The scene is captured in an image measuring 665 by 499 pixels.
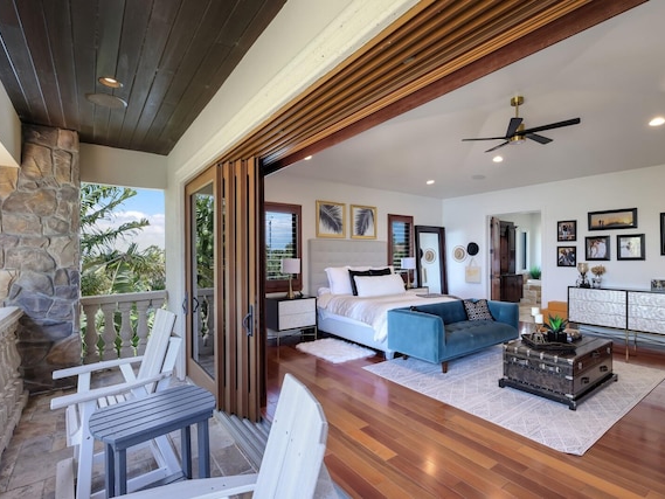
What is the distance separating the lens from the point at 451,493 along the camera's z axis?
1906 millimetres

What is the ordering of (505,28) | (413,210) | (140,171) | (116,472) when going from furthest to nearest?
(413,210) → (140,171) → (116,472) → (505,28)

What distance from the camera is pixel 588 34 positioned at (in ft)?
6.50

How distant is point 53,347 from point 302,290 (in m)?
3.23

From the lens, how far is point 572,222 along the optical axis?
5.94 metres

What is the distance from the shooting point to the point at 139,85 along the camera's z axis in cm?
243

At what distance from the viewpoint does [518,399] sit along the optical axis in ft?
10.0

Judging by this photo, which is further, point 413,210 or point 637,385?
point 413,210

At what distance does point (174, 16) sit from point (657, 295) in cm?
626

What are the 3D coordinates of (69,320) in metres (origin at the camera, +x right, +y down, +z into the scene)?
(-2.48, 0.67, 3.37)

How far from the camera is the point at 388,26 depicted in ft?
3.50

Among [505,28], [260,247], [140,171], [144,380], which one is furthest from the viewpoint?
[140,171]

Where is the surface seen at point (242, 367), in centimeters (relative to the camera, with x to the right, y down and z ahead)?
(-65, 85, 255)

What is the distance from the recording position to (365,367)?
3998 mm

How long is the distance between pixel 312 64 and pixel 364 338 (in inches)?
152

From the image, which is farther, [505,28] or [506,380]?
[506,380]

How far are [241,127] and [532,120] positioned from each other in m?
2.88

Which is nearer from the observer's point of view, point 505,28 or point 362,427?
point 505,28

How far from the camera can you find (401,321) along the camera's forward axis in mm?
3978

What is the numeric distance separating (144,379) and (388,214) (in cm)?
559

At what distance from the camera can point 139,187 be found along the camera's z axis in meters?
3.99

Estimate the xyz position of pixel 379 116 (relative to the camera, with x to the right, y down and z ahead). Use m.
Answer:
(0.22, -0.63, 1.65)

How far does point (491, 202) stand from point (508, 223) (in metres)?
1.84
